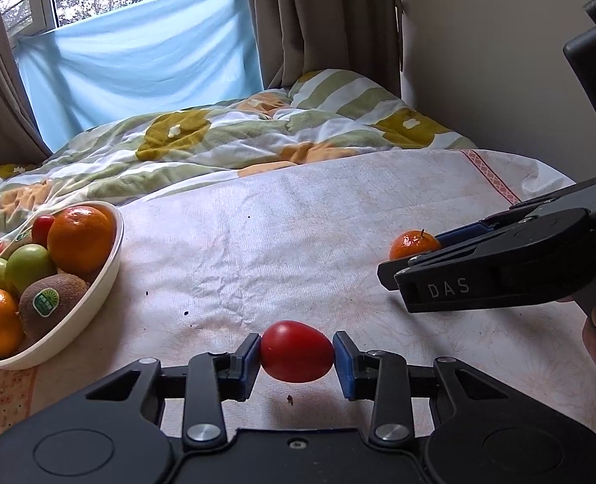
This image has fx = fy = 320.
Input: Which is nearer to us in this shot, the surface at (x=85, y=266) or the surface at (x=375, y=170)?
Output: The surface at (x=85, y=266) is the nearer one.
Input: Which is nearer to us in this shot, the surface at (x=92, y=172) or the surface at (x=214, y=179)?
Output: The surface at (x=214, y=179) is the nearer one.
Input: Which is nearer to us in this shot, the surface at (x=345, y=336) or the surface at (x=40, y=302)?
Output: The surface at (x=345, y=336) is the nearer one.
Input: Check: the surface at (x=88, y=162) nearer than 2.1 m to camera? Return a boolean.
Output: true
